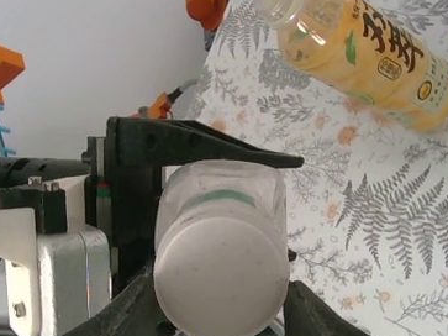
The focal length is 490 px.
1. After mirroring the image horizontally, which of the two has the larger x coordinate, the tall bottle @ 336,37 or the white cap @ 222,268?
the white cap
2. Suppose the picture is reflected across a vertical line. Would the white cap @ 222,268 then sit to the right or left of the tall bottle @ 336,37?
right
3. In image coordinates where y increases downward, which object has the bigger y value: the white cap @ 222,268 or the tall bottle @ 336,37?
the white cap
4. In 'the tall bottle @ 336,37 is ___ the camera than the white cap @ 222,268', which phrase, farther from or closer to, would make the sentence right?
farther from
